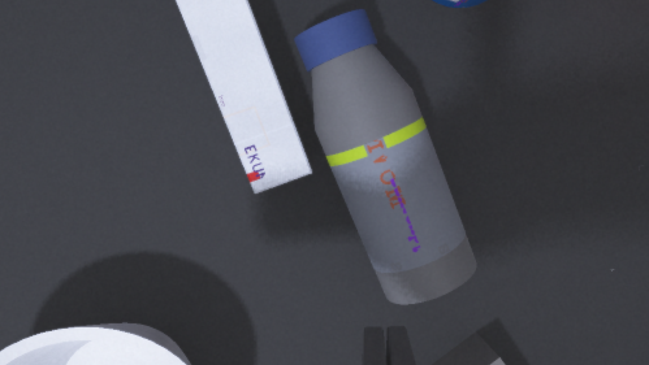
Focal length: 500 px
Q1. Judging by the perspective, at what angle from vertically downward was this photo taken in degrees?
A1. 8

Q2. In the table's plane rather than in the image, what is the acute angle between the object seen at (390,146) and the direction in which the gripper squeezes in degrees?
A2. 68

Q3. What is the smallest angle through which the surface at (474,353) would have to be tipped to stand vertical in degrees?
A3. 0

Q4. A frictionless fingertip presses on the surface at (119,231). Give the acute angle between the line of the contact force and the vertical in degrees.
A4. 0

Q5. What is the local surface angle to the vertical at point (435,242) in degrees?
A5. 80

